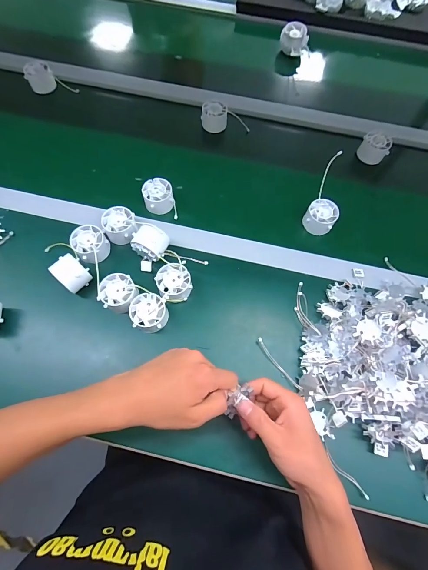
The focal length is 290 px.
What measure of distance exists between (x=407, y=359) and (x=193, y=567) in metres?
0.331

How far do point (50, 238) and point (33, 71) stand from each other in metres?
0.384

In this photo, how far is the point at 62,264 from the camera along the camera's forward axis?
41.0cm

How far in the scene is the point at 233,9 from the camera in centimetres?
73.3

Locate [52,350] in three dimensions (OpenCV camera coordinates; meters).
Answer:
(-0.237, 0.097, 0.426)

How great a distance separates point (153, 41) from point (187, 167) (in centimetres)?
58.3

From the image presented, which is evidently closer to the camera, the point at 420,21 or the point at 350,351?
the point at 350,351

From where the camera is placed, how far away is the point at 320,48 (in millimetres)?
778

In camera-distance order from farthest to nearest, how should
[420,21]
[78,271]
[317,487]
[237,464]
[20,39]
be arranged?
[20,39] → [420,21] → [78,271] → [237,464] → [317,487]

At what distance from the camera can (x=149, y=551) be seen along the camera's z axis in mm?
225

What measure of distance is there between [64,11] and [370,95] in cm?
132.6

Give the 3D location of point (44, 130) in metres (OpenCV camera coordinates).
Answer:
(-0.410, -0.372, 0.703)

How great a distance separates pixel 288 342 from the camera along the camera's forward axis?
0.428m

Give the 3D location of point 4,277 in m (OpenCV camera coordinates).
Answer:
(-0.325, -0.011, 0.451)

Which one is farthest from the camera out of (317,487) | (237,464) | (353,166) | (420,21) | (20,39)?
(20,39)

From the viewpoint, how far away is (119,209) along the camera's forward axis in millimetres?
461

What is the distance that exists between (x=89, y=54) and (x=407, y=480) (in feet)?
6.331

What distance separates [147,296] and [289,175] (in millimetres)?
401

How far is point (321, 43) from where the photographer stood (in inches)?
30.27

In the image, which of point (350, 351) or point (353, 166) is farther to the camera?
point (353, 166)

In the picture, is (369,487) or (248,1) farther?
(248,1)

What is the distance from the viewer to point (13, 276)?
1.483 ft

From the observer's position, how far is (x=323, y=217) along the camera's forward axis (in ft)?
1.579
